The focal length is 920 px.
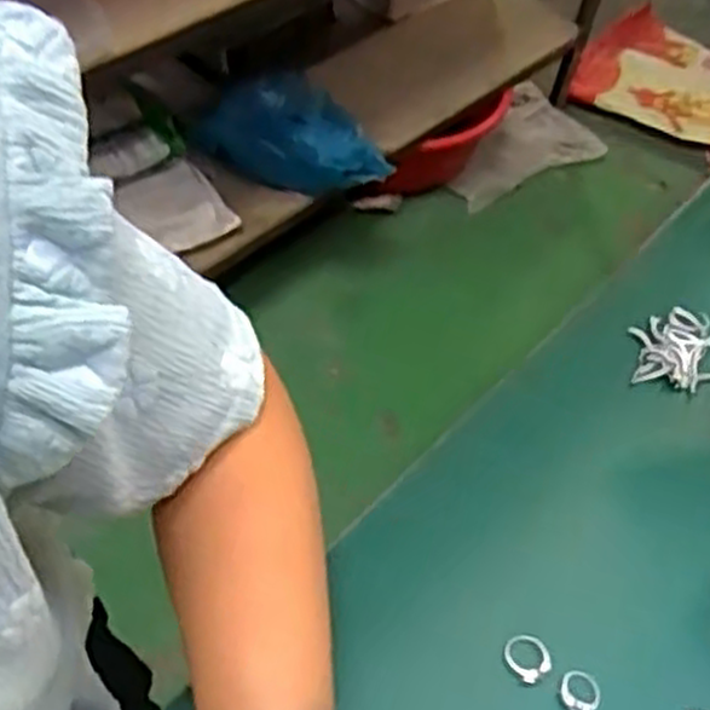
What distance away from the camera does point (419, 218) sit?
1.654 meters

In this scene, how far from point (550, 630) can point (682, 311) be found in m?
0.247

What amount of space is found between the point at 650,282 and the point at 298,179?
0.849 metres

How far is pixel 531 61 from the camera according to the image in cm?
159.6

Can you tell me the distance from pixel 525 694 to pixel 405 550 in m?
0.093

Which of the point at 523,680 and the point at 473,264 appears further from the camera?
the point at 473,264

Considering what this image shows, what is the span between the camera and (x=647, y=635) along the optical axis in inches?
18.64

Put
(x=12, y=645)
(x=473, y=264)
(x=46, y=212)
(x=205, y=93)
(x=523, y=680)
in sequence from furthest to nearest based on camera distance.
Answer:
(x=473, y=264) > (x=205, y=93) > (x=523, y=680) > (x=12, y=645) > (x=46, y=212)

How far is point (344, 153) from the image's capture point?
1.345 m

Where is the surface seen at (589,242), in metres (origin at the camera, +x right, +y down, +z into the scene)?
(0.422, -0.202, 1.673)

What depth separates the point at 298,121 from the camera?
1.346 meters

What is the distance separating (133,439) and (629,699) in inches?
11.08

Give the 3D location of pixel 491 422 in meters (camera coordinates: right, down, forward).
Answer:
(0.081, 0.040, 0.544)

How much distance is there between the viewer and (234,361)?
1.181 feet

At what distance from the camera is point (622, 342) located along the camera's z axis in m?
0.595

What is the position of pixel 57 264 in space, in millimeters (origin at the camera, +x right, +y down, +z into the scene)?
(-81, -25, 248)

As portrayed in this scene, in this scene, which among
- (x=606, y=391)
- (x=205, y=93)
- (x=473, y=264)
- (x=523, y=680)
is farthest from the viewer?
(x=473, y=264)

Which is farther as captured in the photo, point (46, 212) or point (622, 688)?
point (622, 688)

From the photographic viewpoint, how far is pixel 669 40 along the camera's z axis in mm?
1965

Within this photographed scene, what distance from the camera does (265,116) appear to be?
1.351 meters

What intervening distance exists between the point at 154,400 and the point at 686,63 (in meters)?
1.845

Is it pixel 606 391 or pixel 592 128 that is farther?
pixel 592 128

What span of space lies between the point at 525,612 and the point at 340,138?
3.307 feet
